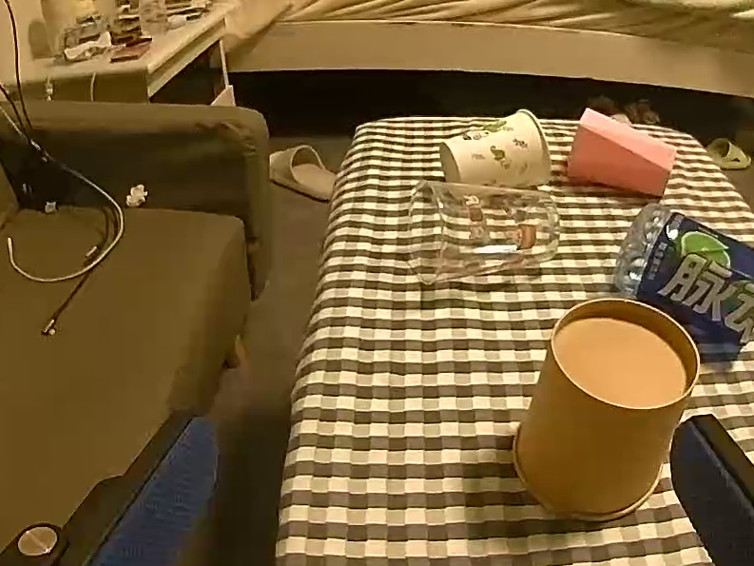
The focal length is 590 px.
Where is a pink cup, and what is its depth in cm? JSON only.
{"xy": [609, 151], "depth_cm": 52.0}
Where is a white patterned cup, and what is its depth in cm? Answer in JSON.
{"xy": [503, 151], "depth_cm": 49.2}
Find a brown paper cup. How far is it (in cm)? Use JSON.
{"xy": [588, 457], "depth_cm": 25.8}
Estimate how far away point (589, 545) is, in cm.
26.8
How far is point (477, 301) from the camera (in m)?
0.416
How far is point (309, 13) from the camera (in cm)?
144.7
